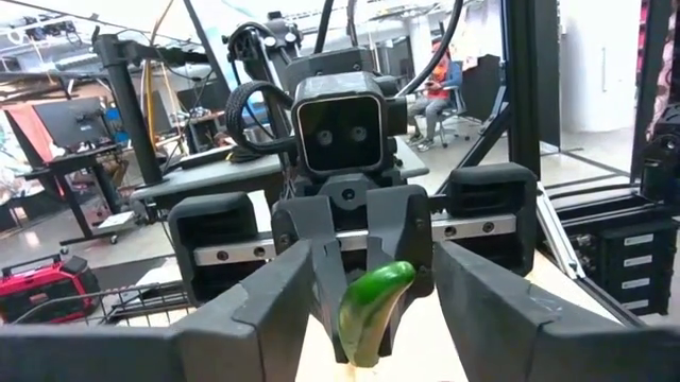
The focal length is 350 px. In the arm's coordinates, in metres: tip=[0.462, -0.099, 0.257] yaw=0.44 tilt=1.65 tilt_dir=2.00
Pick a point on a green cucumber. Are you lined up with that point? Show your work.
Green cucumber: pixel (374, 292)
Spot straight below the gripper: (387, 327)
Offset right in the image: about -0.002 m
Offset up in the image: about -0.021 m (as if seen from straight overhead; perspective puts the point's pixel above the landing spot)
Image right, in the arm's axes = (cos(yaw), sin(yaw)) = (cos(0.44), sin(0.44)) = (0.905, 0.426)
Image up, in the arm's axes = (-sin(yaw), cos(yaw)) = (-0.426, 0.905)
Move = offset right * image right + offset up * image up = -0.002 * (0.905, 0.426) + (-0.021) * (-0.426, 0.905) = (0.007, -0.020) m
Target = tip + move = (0.462, -0.099) + (0.007, -0.020) = (0.469, -0.119) m
Distance to move = sqrt(0.007^2 + (-0.020)^2) = 0.021 m
Lined up (within 0.02 m)? 0.021 >= 0.02, so no
